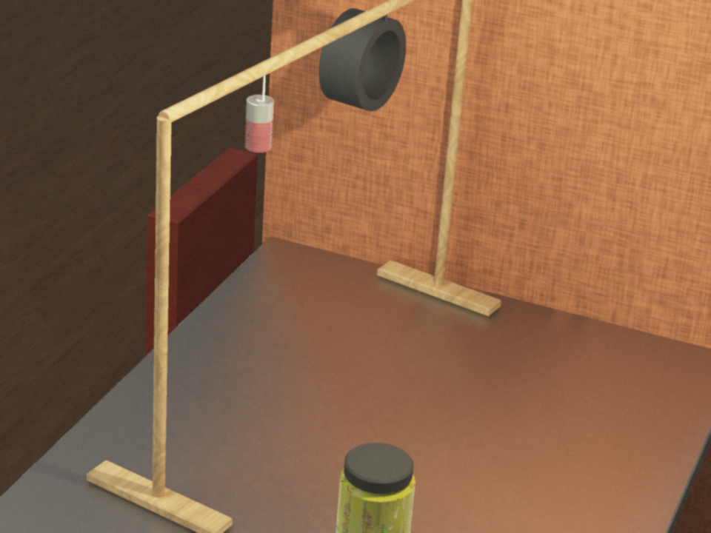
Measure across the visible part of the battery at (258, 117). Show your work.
Physical size ≈ 5.5 cm
Edges: (257, 152), (260, 95)
Apparent size = √((260 − 257)² + (152 − 95)²) = 57 px
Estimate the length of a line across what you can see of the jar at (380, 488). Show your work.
Physical size ≈ 6.6 cm
Edges: (339, 486), (413, 491)
Apparent size = √((413 − 339)² + (491 − 486)²) = 74 px
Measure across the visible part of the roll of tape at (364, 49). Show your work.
Physical size ≈ 9.2 cm
Edges: (348, 104), (374, 20)
Apparent size = √((374 − 348)² + (104 − 20)²) = 88 px
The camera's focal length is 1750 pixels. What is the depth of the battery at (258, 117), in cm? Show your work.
Depth = focal length × physical size ÷ apparent size = 1750 × 5.5 ÷ 57 = 168.9 cm
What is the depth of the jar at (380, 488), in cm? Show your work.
Depth = focal length × physical size ÷ apparent size = 1750 × 6.6 ÷ 74 = 156.1 cm
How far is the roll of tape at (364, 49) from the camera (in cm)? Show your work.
Depth = focal length × physical size ÷ apparent size = 1750 × 9.2 ÷ 88 = 183.0 cm
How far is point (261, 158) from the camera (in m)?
4.57
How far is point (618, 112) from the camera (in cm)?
200.7
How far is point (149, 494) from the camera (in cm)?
174.3
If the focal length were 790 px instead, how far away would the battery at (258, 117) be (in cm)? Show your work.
Depth = focal length × physical size ÷ apparent size = 790 × 5.5 ÷ 57 = 76.2 cm
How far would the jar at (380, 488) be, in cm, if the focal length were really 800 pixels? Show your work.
Depth = focal length × physical size ÷ apparent size = 800 × 6.6 ÷ 74 = 71.4 cm
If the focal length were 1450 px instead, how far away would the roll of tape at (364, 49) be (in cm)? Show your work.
Depth = focal length × physical size ÷ apparent size = 1450 × 9.2 ÷ 88 = 151.6 cm
